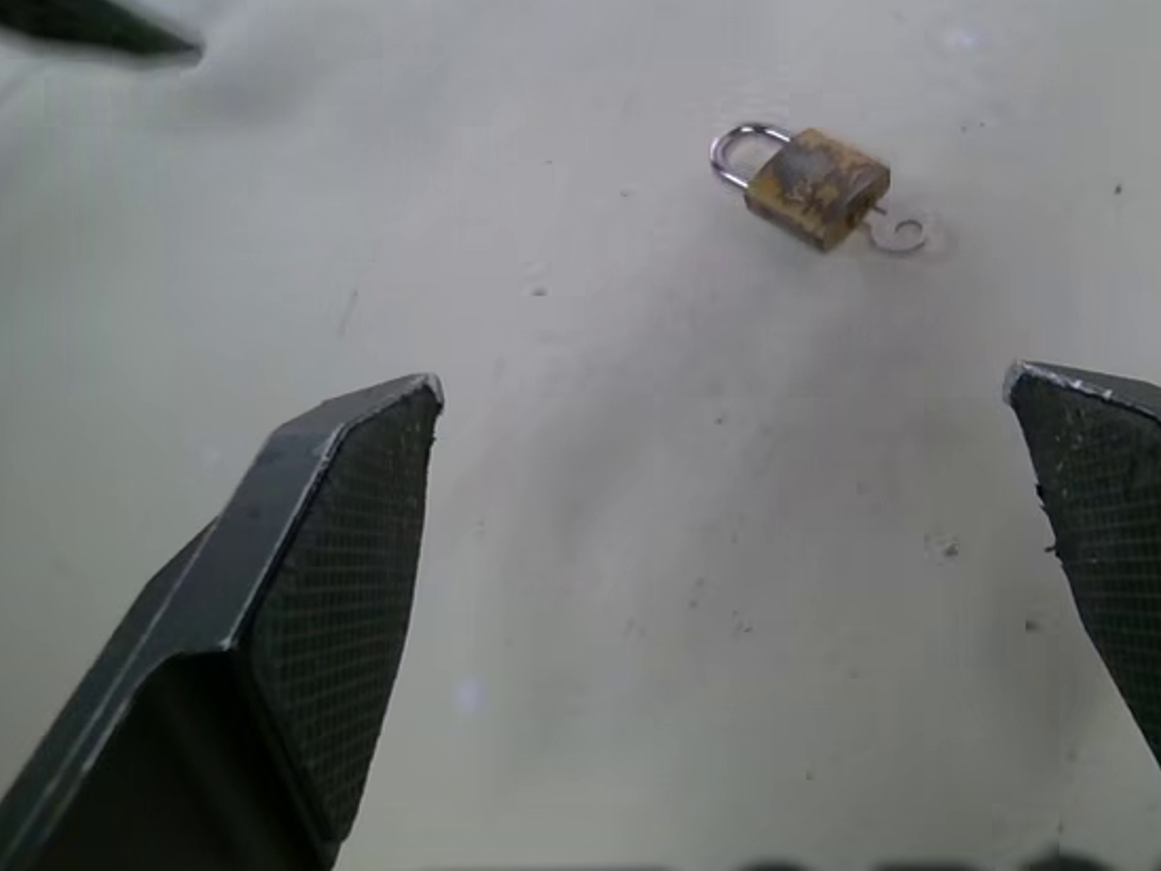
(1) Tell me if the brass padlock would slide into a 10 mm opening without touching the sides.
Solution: no
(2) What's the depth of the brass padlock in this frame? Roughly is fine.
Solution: That's 156 mm.
